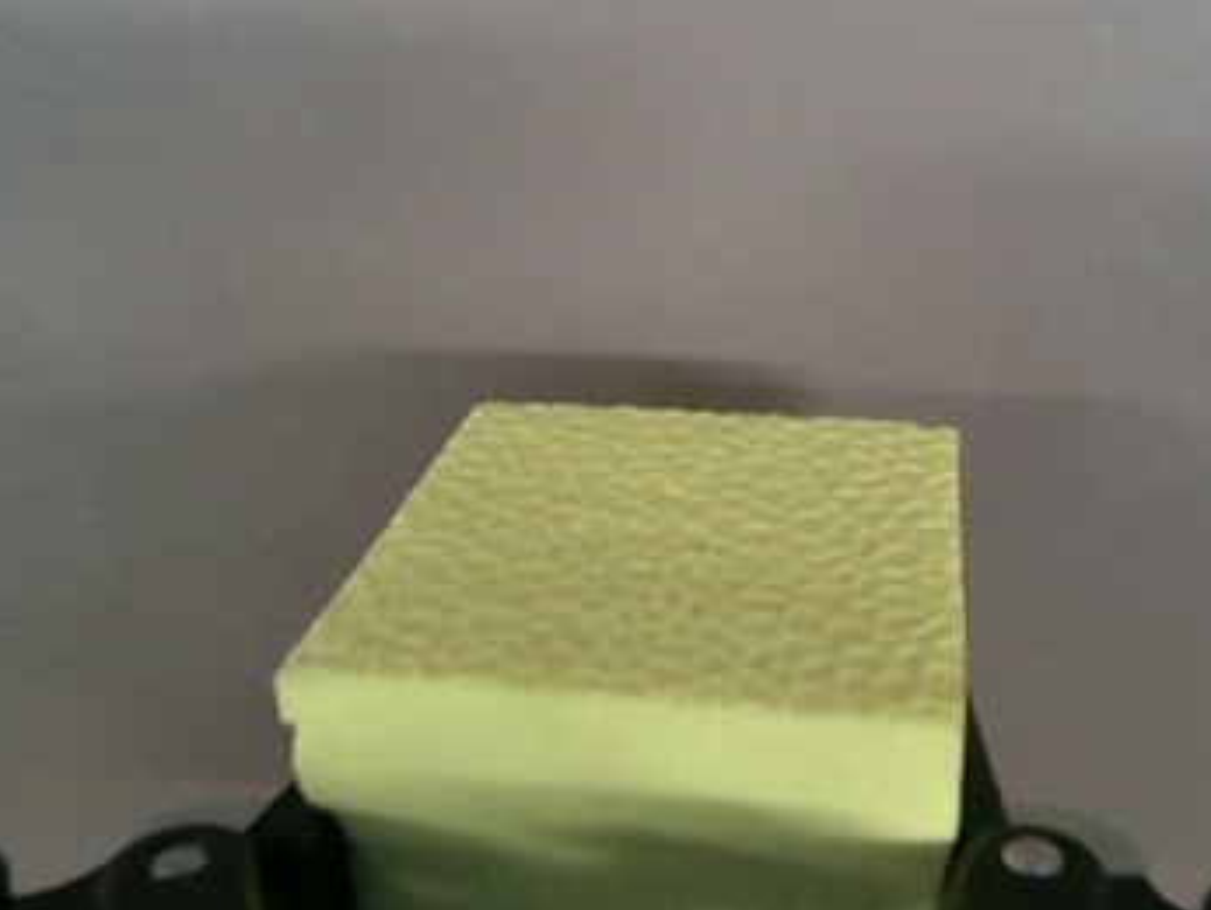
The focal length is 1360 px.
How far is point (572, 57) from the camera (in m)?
0.199
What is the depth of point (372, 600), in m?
0.128
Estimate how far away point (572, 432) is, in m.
0.160
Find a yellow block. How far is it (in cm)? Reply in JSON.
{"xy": [628, 701], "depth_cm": 11.5}
